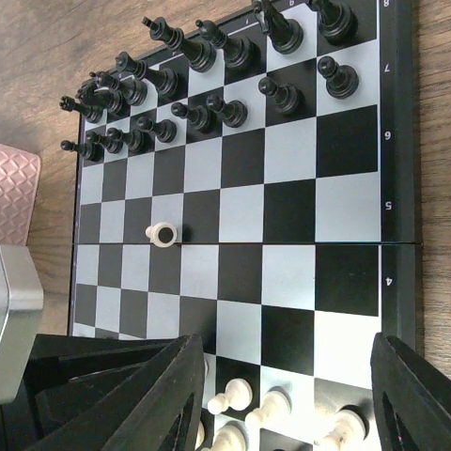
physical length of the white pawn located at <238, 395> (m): 0.021
